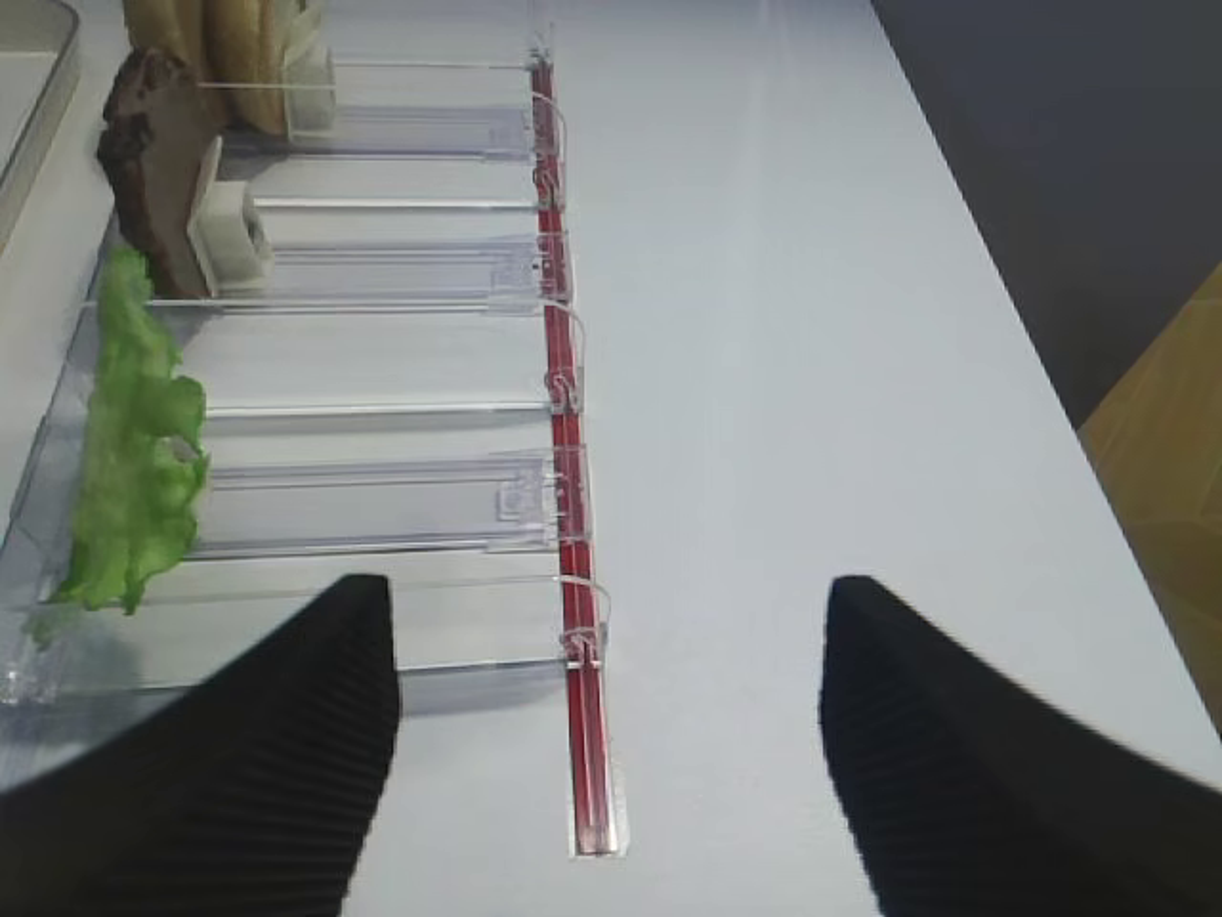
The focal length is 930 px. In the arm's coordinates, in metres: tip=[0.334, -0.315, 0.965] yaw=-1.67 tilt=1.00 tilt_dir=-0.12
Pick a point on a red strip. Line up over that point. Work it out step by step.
Red strip: pixel (587, 721)
Where the gripper would land: (593, 909)
Gap right in the picture ≈ -0.002 m
Gap up in the picture ≈ 0.052 m
Picture right, in the arm's axes = (cos(yaw), sin(yaw)) = (cos(-1.67), sin(-1.67)) = (-0.099, -0.995)
Picture up, in the arm's axes = (-sin(yaw), cos(yaw)) = (0.995, -0.099)
Move = gap right · picture right + gap up · picture up = -0.002 · (-0.099, -0.995) + 0.052 · (0.995, -0.099) = (0.052, -0.003) m
New position = tip + move = (0.334, -0.315) + (0.052, -0.003) = (0.386, -0.318) m
Length of the move = √(0.052² + (-0.003)²) = 0.052 m
Already lined up (within 0.02 m)? 0.052 ≥ 0.02, so no
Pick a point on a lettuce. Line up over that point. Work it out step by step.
Lettuce: pixel (146, 463)
Where the gripper would land: (593, 909)
Gap right in the picture ≈ -0.118 m
Gap up in the picture ≈ 0.092 m
Picture right, in the arm's axes = (cos(yaw), sin(yaw)) = (cos(-1.67), sin(-1.67)) = (-0.099, -0.995)
Picture up, in the arm's axes = (-sin(yaw), cos(yaw)) = (0.995, -0.099)
Move = gap right · picture right + gap up · picture up = -0.118 · (-0.099, -0.995) + 0.092 · (0.995, -0.099) = (0.103, 0.108) m
New position = tip + move = (0.334, -0.315) + (0.103, 0.108) = (0.437, -0.207) m
Length of the move = √(0.103² + 0.108²) = 0.149 m
Already lined up (within 0.02 m)? 0.149 ≥ 0.02, so no
